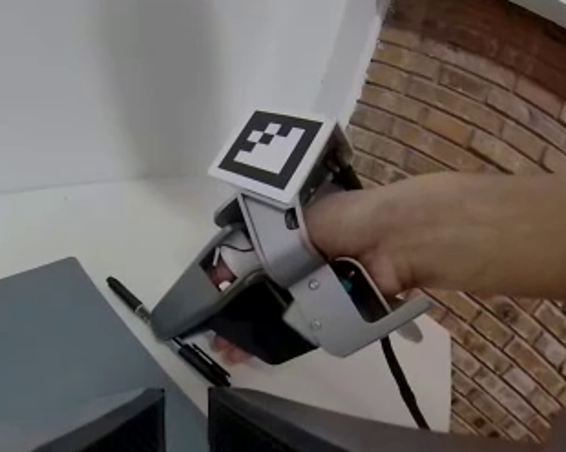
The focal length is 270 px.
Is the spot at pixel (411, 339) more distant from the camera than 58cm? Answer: No.
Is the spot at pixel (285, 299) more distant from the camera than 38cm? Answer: No.
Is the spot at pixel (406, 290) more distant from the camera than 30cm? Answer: No.
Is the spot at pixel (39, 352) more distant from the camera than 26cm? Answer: No.
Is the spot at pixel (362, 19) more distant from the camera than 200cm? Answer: No.
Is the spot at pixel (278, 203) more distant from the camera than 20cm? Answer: No.
